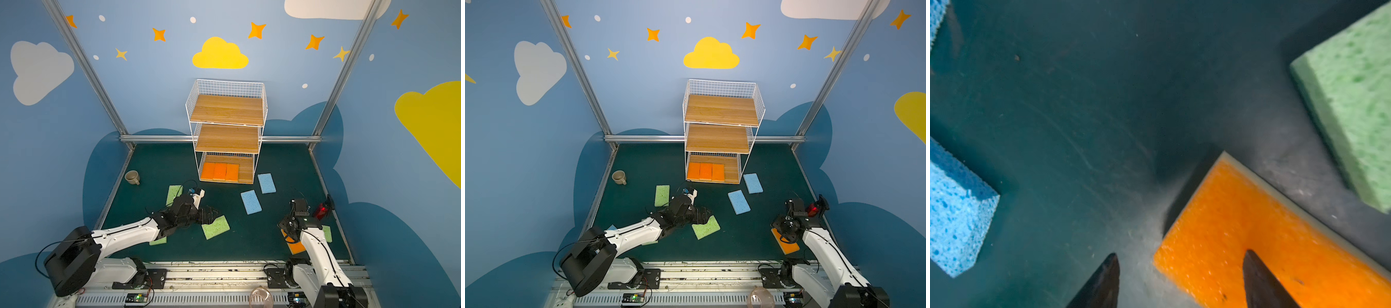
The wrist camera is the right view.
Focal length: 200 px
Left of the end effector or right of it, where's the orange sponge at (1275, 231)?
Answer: Right
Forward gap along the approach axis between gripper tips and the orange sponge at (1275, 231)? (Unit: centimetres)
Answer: 0.7 cm
